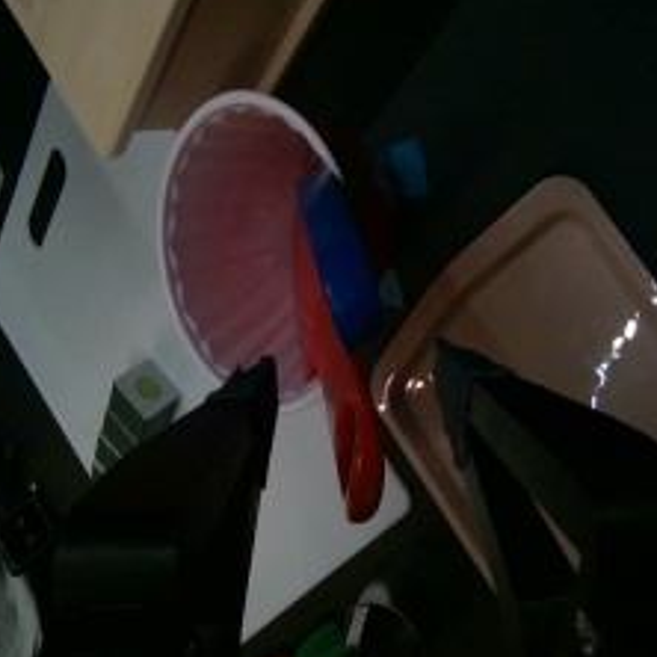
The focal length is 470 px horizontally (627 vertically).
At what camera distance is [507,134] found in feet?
0.767

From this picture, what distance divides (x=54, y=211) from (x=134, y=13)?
0.863ft

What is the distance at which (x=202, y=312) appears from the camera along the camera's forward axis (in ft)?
0.720

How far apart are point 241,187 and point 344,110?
8.6 centimetres

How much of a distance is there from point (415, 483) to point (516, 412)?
0.214 meters

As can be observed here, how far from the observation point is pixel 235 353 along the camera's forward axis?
0.730 feet

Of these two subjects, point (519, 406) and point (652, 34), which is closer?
point (519, 406)

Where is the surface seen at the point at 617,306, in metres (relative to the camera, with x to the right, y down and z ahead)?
(0.143, -0.008, 0.227)

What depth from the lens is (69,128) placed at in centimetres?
36.9

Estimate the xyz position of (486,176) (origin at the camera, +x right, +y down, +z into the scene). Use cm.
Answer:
(8.3, -6.0, 24.2)

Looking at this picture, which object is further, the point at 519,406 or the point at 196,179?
the point at 196,179

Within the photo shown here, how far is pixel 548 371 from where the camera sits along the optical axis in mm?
249

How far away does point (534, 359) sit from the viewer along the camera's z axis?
251 millimetres

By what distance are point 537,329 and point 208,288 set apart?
17.1 centimetres

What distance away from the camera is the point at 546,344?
246 millimetres

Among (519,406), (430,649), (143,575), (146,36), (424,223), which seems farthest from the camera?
(430,649)

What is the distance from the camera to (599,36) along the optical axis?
0.209 metres

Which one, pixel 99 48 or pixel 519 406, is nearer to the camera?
pixel 519 406

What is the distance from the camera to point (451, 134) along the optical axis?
0.808ft

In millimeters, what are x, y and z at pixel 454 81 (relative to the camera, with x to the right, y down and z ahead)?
(66, -97, 241)

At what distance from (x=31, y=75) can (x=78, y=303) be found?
0.146m

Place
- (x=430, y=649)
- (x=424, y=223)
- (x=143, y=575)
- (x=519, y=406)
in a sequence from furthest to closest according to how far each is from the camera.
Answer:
1. (x=430, y=649)
2. (x=424, y=223)
3. (x=519, y=406)
4. (x=143, y=575)

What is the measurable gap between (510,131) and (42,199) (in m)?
0.382
